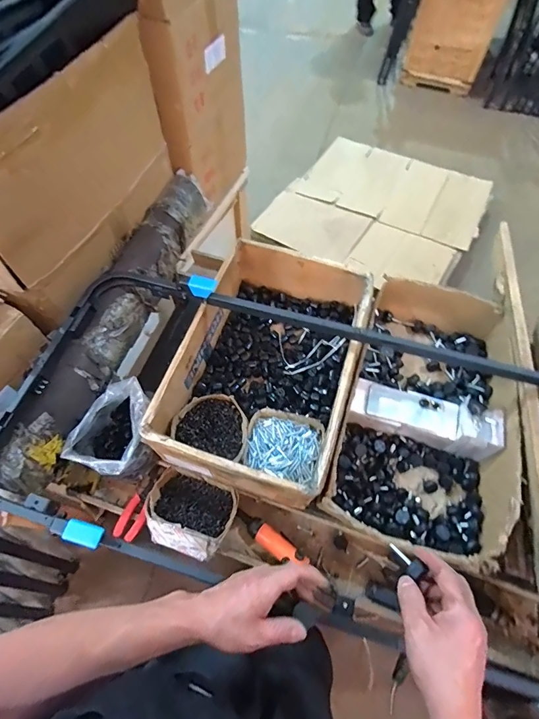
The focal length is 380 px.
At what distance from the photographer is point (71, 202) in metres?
0.707

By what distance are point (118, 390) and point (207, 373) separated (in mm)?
223

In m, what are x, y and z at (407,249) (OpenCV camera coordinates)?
(0.682, -0.545, 1.858)

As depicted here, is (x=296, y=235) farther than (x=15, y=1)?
Yes

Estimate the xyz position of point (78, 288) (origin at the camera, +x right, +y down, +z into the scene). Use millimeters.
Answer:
(-405, -150, 798)

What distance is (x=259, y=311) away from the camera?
0.773m

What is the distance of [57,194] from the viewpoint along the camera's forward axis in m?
0.669

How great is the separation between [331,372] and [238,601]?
0.533 metres

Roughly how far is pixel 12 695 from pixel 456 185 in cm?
252.6

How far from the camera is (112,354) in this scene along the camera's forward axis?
2.568 feet

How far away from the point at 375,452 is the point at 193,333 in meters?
0.468

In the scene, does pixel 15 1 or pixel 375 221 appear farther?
pixel 375 221

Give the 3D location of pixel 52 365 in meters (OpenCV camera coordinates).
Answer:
(-0.412, 0.011, 0.714)

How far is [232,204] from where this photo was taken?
134.3cm

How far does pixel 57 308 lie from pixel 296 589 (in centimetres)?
68.4

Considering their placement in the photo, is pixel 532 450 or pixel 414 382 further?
pixel 414 382

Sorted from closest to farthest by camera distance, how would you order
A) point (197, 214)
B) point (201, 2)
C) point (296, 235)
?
1. point (201, 2)
2. point (197, 214)
3. point (296, 235)

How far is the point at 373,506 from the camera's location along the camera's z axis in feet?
2.489

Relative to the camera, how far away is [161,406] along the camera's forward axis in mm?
753

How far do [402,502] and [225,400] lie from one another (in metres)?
0.418

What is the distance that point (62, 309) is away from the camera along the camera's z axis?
2.575ft

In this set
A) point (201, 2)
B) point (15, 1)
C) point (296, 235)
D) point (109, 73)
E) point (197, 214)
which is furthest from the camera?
point (296, 235)

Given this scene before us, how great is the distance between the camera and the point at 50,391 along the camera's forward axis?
27.72 inches
